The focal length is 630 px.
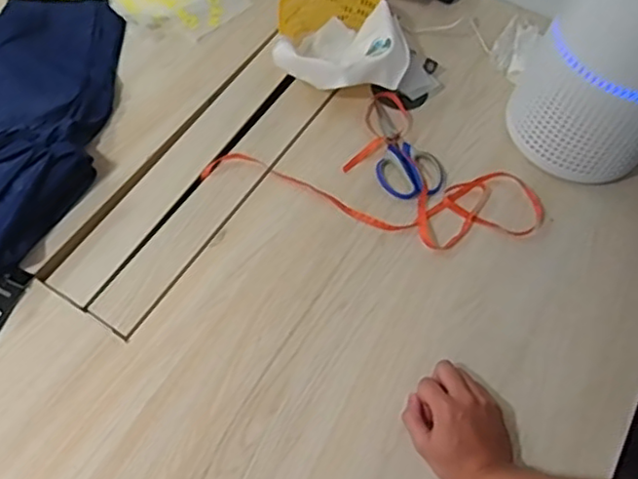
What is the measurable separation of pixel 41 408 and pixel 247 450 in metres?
0.228

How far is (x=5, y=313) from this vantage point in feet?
2.330

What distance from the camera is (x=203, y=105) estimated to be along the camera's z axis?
2.977ft

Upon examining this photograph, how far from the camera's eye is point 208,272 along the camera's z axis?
77.5cm

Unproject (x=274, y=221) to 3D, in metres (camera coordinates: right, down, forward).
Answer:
(-0.060, -0.023, 0.819)

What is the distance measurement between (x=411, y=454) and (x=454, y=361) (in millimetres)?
124

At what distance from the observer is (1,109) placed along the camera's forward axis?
0.835 metres

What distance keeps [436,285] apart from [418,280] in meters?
0.023

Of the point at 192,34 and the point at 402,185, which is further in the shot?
the point at 192,34

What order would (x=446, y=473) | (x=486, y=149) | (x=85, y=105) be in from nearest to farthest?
1. (x=446, y=473)
2. (x=85, y=105)
3. (x=486, y=149)

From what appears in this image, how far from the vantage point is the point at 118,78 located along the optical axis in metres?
0.915

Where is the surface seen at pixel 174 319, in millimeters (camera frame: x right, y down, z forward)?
(-171, 94, 733)

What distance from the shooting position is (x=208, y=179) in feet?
2.769

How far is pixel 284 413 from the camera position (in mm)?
698

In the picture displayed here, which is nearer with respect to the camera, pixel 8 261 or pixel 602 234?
pixel 8 261

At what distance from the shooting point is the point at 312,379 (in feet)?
2.379

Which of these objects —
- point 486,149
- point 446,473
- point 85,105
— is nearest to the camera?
point 446,473

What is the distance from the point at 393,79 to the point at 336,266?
305 mm

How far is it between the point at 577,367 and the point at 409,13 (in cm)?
60.9

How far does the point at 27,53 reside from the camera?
890mm

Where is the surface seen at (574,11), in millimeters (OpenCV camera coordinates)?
(300, -270, 770)

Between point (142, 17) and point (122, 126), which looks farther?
point (142, 17)

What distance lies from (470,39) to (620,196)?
341 millimetres
